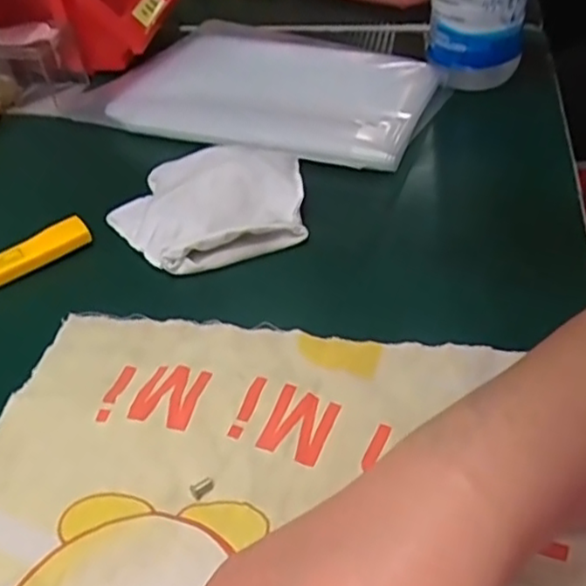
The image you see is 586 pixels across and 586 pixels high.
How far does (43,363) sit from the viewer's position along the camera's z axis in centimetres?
33.6

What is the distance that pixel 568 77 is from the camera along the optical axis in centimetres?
55.6

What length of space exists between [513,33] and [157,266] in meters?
0.312

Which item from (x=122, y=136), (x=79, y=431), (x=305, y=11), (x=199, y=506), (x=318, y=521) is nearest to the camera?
(x=318, y=521)

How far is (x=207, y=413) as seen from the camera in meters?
0.307

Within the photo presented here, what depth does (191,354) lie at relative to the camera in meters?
0.332

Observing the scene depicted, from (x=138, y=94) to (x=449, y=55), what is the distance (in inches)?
9.38

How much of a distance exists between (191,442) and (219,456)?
16mm

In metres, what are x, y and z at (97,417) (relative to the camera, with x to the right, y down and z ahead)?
(-0.090, 0.057, 0.312)

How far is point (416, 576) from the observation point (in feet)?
0.575

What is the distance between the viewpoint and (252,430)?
0.978 ft

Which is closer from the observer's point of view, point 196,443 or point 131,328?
point 196,443

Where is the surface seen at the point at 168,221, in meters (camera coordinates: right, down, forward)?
(-0.074, -0.042, 0.391)

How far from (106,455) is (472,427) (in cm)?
16.9

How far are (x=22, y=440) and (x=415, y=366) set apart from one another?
0.183 m

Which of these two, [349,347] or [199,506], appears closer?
[199,506]

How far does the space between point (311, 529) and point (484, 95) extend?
1.284 ft

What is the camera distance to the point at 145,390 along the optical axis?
31.8 cm

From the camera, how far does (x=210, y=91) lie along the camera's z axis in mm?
481

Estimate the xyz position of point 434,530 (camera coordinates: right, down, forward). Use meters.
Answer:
(0.039, 0.065, 0.182)

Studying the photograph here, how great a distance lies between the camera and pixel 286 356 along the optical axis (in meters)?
0.323

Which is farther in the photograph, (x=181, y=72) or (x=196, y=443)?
(x=181, y=72)

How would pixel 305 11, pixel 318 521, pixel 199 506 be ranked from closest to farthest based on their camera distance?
pixel 318 521 < pixel 199 506 < pixel 305 11
